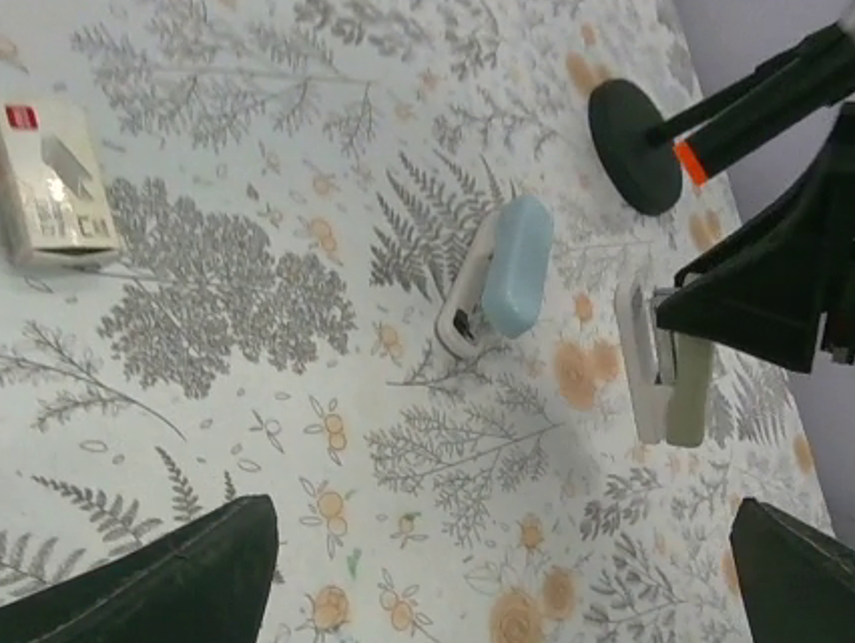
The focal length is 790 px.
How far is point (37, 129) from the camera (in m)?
0.265
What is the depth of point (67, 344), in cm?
27.4
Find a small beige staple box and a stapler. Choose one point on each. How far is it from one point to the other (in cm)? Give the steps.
Small beige staple box: at (49, 179), depth ≈ 26.4 cm
Stapler: at (494, 300), depth ≈ 39.2 cm
Offset in the image plane ≈ 15.0 cm
Depth offset = 39.2 - 26.4 = 12.8 cm
Straight-line distance = √(offset in the image plane² + depth offset²) = √(15.0² + 12.8²) = 19.7 cm
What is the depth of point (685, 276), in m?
0.413
